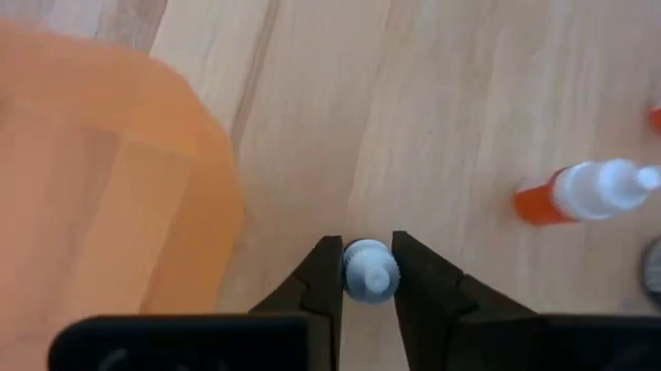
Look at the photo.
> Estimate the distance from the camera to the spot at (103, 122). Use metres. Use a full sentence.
The spot at (103, 122) is at a depth of 0.129 m.
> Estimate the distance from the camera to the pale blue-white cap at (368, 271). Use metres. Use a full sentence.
The pale blue-white cap at (368, 271) is at a depth of 0.086 m.
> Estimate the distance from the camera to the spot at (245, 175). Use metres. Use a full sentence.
The spot at (245, 175) is at a depth of 0.127 m.
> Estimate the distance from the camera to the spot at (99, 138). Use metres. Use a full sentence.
The spot at (99, 138) is at a depth of 0.128 m.
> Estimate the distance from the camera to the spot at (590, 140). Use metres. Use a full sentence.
The spot at (590, 140) is at a depth of 0.133 m.
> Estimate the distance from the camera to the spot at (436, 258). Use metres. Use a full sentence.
The spot at (436, 258) is at a depth of 0.083 m.
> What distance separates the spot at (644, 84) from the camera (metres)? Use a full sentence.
From where the picture was taken, the spot at (644, 84) is about 0.140 m away.
